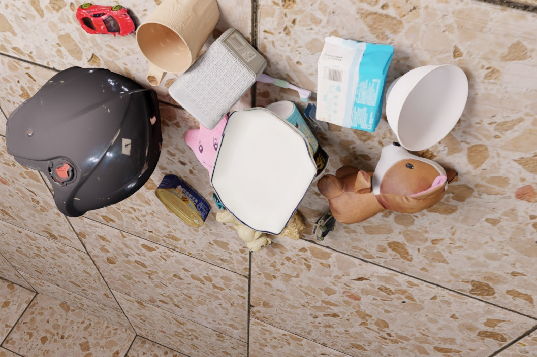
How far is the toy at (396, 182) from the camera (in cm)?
74.6
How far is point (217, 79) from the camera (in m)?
0.649
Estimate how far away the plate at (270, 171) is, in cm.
74.9
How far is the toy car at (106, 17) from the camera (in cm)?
75.6
